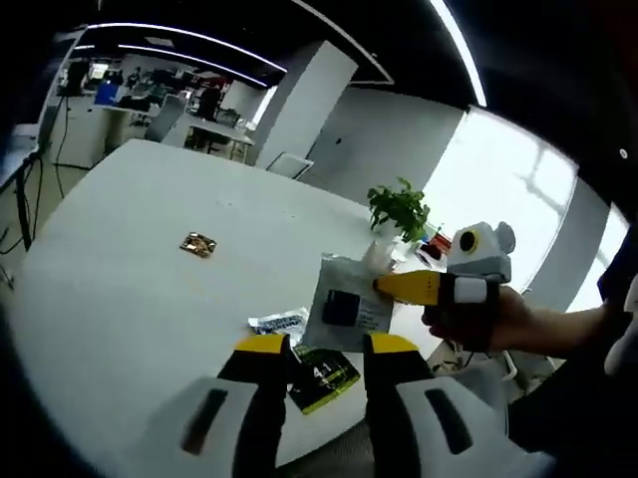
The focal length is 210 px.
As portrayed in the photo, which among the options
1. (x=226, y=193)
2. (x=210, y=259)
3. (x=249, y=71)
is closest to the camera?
(x=210, y=259)

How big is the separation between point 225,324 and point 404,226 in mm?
977

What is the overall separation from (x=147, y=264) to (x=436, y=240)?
1.782 m

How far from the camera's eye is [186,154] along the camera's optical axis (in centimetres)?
78.7

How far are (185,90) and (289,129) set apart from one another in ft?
10.433

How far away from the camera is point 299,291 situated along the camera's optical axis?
40.6 cm

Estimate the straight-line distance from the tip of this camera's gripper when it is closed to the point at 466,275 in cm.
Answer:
13.2

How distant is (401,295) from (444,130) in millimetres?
2997

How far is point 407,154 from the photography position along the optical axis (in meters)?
2.586

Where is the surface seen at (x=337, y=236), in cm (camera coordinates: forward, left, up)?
(79.5, -5.4, 0.7)

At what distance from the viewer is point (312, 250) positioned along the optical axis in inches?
23.28

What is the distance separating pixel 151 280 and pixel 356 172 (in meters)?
3.187

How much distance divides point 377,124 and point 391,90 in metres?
0.796

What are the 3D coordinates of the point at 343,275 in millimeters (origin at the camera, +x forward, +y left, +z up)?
(143, -14, -25)

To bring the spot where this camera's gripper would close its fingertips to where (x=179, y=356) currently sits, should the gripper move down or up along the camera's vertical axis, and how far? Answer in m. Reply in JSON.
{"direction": "down", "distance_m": 0.088}

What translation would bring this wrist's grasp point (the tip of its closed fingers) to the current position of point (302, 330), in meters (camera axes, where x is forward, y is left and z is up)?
(0.190, 0.031, -0.097)

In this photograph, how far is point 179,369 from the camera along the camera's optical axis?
0.525ft

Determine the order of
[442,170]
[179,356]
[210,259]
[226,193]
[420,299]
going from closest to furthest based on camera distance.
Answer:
[420,299] → [179,356] → [210,259] → [226,193] → [442,170]

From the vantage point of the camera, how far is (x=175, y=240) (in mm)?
334

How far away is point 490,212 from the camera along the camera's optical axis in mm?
1843

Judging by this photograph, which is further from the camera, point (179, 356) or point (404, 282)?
point (179, 356)

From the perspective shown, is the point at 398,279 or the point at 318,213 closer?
the point at 398,279

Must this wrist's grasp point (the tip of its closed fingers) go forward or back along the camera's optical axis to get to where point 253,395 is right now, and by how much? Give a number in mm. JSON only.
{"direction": "back", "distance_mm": 71}

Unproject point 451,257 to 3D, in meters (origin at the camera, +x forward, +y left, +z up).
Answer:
(0.218, -0.153, -0.023)

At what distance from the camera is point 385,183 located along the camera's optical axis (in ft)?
9.159

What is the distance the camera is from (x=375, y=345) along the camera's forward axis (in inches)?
3.36

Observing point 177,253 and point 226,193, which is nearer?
point 177,253
